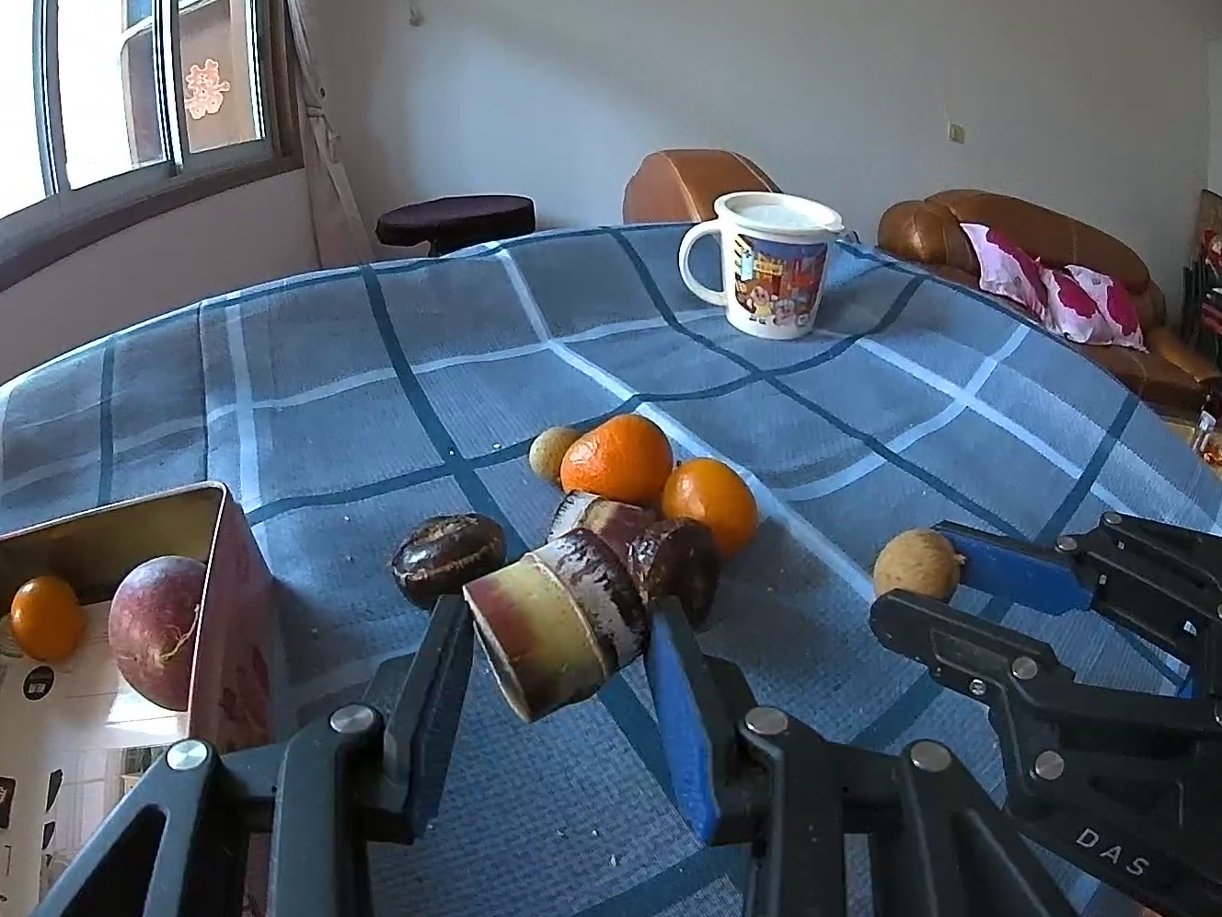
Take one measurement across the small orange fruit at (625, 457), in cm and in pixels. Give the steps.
True size ≈ 4.1 cm
Endpoints: (570, 446), (671, 467)
Size in pixels = √((671 - 570)² + (467 - 446)²) = 103 px
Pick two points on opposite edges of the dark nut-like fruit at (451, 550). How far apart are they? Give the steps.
True size ≈ 4.2 cm
Endpoints: (397, 584), (497, 522)
Size in pixels = √((497 - 397)² + (584 - 522)²) = 118 px
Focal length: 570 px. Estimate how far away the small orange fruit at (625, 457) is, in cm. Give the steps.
Depth = focal length × true size / size in pixels = 570 × 4.1 / 103 = 22.7 cm
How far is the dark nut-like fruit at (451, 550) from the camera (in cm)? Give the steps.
Depth = focal length × true size / size in pixels = 570 × 4.2 / 118 = 20.3 cm
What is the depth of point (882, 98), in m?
1.845
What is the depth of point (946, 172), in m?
1.989
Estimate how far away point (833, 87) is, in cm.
187.1
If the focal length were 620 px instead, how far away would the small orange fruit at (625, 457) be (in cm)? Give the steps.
Depth = focal length × true size / size in pixels = 620 × 4.1 / 103 = 24.7 cm
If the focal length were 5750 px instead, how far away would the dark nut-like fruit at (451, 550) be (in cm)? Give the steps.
Depth = focal length × true size / size in pixels = 5750 × 4.2 / 118 = 204.7 cm
